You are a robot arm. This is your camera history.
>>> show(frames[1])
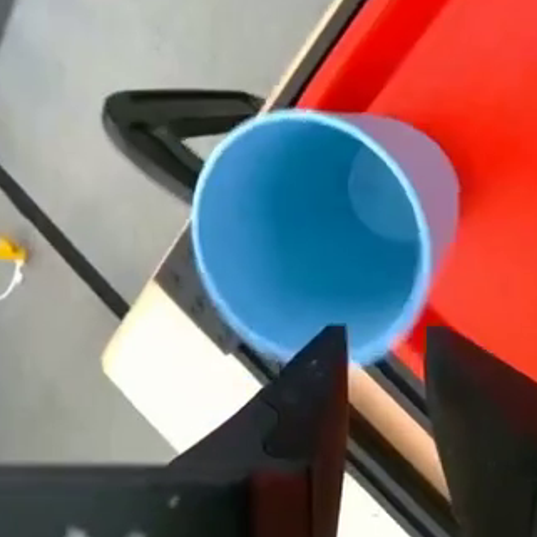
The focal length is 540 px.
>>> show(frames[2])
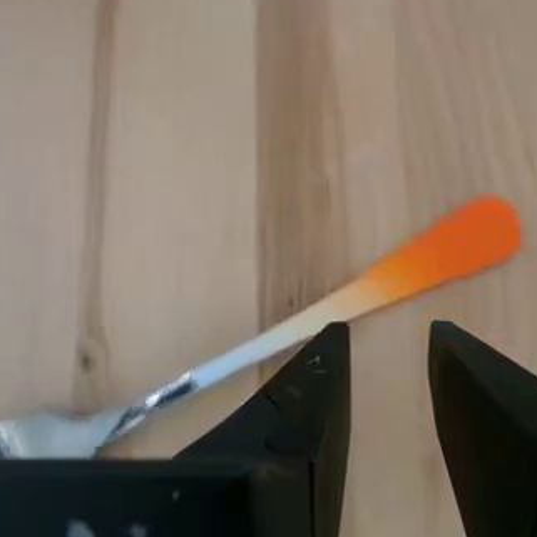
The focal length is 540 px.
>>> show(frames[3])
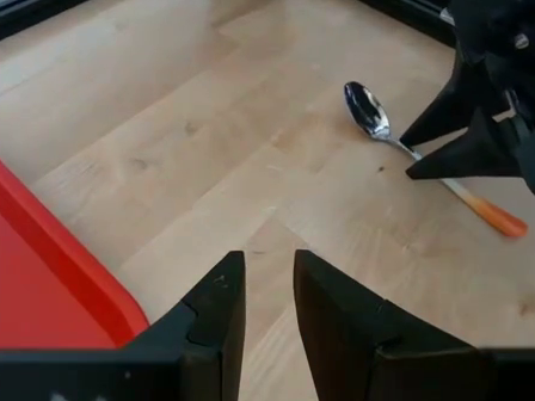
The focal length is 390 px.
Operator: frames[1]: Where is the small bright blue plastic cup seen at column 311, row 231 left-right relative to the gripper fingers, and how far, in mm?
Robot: Left 22 mm.
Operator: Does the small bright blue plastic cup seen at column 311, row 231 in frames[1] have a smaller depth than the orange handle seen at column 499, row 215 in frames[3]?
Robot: Yes.
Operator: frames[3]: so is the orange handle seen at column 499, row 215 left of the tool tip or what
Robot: No.
